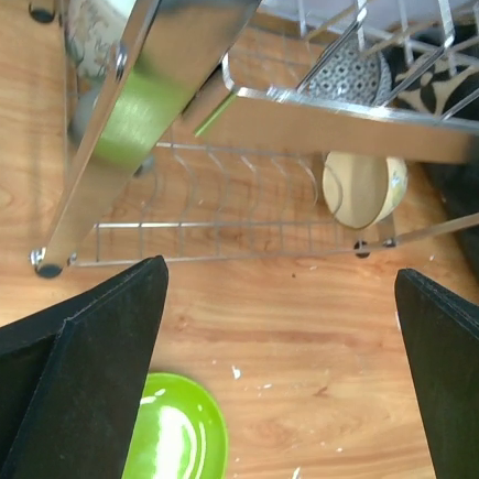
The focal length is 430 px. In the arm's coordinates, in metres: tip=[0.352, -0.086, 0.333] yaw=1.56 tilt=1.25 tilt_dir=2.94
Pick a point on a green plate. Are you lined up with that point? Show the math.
Green plate: pixel (180, 435)
Going straight down, the gripper lands at: (113, 325)
Gap right in the picture ~ 0.076 m
Gap up in the picture ~ -0.099 m
Picture right, in the arm's axes = (cos(yaw), sin(yaw)) = (cos(1.56), sin(1.56)) = (0.011, 1.000)
Picture up, in the arm's axes = (-sin(yaw), cos(yaw)) = (-1.000, 0.011)
Move = gap right * picture right + gap up * picture up = 0.076 * (0.011, 1.000) + (-0.099) * (-1.000, 0.011) = (0.100, 0.075) m
New position = tip + move = (0.352, -0.086) + (0.100, 0.075) = (0.452, -0.011) m
Length of the move = sqrt(0.100**2 + 0.075**2) = 0.125 m
Lined up (within 0.02 m)? 0.125 >= 0.02, so no
